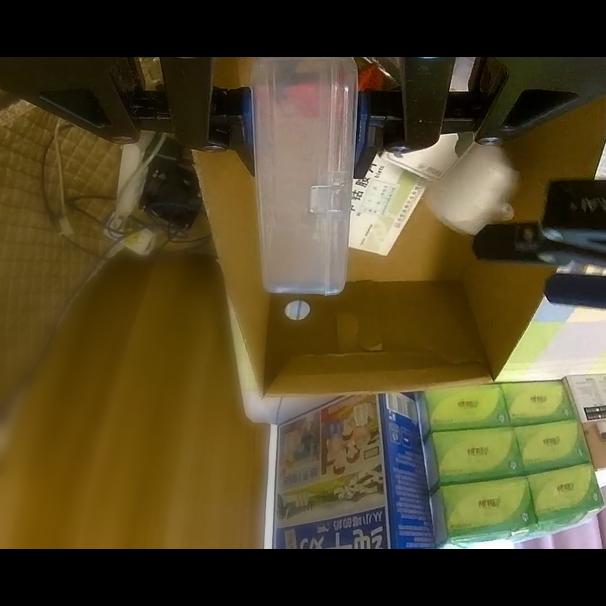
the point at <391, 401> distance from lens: 56.7 cm
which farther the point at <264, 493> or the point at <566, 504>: the point at <264, 493>
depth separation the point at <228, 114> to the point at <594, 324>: 41.0 cm
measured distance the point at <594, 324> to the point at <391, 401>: 32.3 cm
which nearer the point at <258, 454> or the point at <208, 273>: the point at <258, 454>
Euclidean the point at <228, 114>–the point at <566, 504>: 62.6 cm
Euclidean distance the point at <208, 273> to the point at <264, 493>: 50.9 cm
